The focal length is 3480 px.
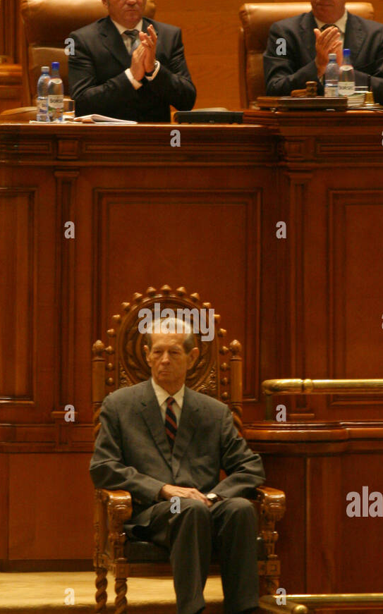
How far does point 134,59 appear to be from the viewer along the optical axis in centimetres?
1218

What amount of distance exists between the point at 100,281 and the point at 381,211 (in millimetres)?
977

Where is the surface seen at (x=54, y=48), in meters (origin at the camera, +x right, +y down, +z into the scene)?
(-0.53, -1.00, 13.52)

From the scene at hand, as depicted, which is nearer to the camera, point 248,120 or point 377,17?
point 248,120

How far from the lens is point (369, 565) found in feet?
36.9

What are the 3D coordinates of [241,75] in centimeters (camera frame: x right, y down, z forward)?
(20, -91, 1374)

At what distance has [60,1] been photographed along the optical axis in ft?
44.7

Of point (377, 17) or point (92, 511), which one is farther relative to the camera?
point (377, 17)

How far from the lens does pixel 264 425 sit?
11.2 m

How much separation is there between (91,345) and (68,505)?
549 millimetres

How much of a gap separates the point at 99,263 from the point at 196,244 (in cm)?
33

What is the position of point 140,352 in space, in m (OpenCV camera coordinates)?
(-0.17, 0.15, 11.18)

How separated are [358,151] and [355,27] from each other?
1.27m

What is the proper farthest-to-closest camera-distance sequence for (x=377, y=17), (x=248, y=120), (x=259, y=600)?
(x=377, y=17) > (x=248, y=120) > (x=259, y=600)

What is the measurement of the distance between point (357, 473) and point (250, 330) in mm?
761

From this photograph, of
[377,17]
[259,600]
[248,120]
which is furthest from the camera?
[377,17]

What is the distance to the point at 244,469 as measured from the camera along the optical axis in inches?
423

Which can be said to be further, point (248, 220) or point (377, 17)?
point (377, 17)

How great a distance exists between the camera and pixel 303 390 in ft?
35.6

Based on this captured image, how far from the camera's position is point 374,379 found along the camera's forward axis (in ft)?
36.8

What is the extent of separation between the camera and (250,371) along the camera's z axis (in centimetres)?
1188

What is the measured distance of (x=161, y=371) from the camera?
35.6 feet

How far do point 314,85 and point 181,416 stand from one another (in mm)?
1352
